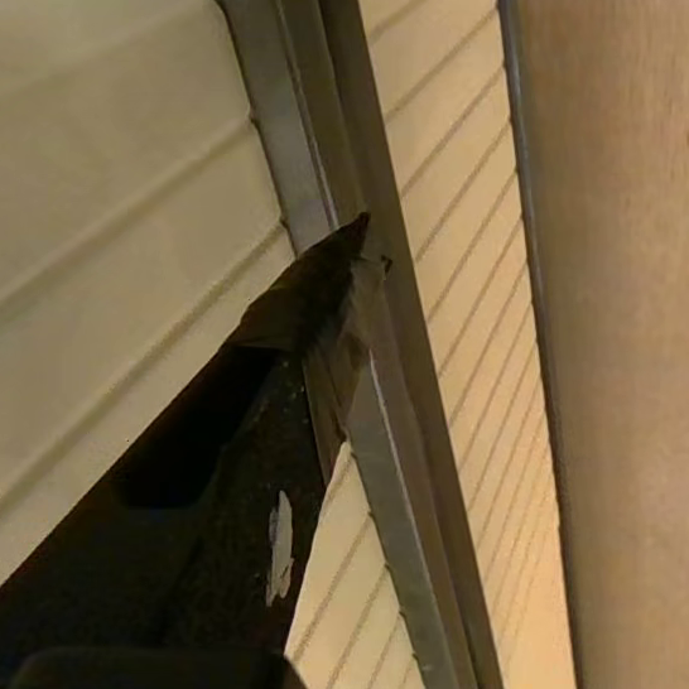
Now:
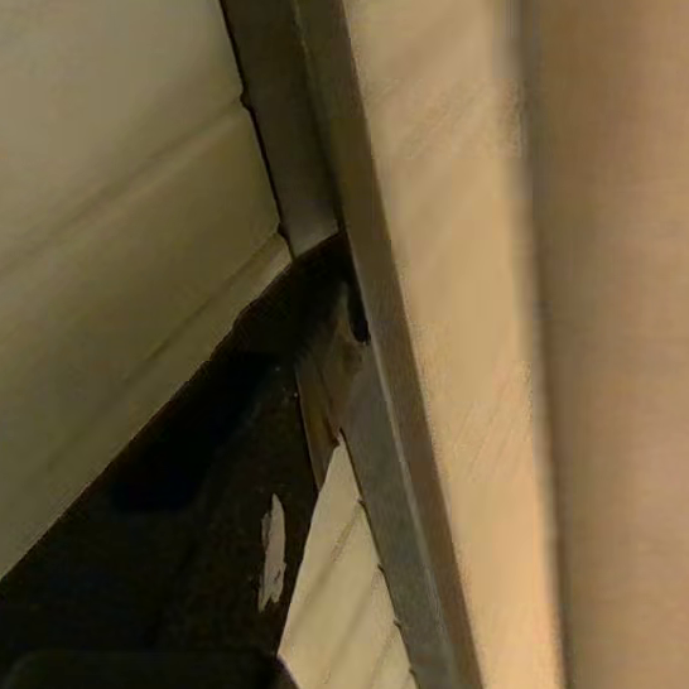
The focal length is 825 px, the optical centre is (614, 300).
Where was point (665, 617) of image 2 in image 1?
[673, 612]
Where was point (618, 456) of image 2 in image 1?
[621, 453]
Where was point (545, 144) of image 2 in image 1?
[540, 158]
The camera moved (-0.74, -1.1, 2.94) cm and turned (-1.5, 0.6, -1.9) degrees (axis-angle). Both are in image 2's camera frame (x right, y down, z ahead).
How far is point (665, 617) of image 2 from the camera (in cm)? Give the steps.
Match in image 1: (673, 612)
Lens distortion: small
Without the rotation = (673, 612) rotated by (1.5, -0.6, 1.9) degrees = (654, 589)
Parallax in y = 589 - 617 = -28 px
Pixels from centre = 589 - 300 = 289 px
Depth = (focal length * move down - pixels from centre * move ahead) / parallax = (825 * (-1.1) - 289 * 2.94) / (-28) = (-907.5 - 849.66) / (-28) = -1757.16 / (-28) = 62.8 cm
